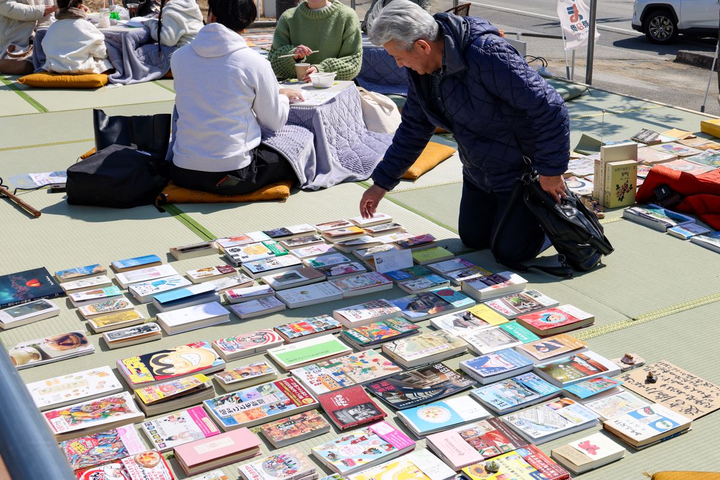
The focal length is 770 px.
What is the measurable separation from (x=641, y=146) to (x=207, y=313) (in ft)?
10.5

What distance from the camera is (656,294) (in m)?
3.04

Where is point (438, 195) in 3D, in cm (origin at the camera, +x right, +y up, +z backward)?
(43, 25, -424)

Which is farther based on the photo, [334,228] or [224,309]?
[334,228]

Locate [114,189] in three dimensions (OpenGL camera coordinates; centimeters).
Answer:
(-124, 26, -390)

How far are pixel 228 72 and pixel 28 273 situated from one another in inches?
52.4

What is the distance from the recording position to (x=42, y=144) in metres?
5.15

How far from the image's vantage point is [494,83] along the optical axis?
2975mm

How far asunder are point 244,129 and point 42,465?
3.28 metres

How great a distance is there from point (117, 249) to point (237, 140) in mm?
823

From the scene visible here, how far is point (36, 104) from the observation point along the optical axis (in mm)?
6250

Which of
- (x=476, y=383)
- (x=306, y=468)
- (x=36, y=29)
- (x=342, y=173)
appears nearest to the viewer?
(x=306, y=468)

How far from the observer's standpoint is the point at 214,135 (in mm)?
3836

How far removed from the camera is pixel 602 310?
2.93 m

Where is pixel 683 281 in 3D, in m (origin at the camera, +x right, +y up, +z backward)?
(1.32, -0.17, -3.15)

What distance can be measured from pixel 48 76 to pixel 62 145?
1.97 meters

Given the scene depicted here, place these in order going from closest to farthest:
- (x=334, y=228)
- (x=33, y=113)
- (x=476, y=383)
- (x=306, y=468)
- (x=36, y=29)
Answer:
(x=306, y=468) < (x=476, y=383) < (x=334, y=228) < (x=33, y=113) < (x=36, y=29)

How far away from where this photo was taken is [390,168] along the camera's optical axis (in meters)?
3.40

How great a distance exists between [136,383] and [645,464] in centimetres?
151

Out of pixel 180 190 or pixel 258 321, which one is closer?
pixel 258 321

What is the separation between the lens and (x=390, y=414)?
2.33m

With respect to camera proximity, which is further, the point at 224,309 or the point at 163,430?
the point at 224,309

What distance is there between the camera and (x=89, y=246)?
140 inches
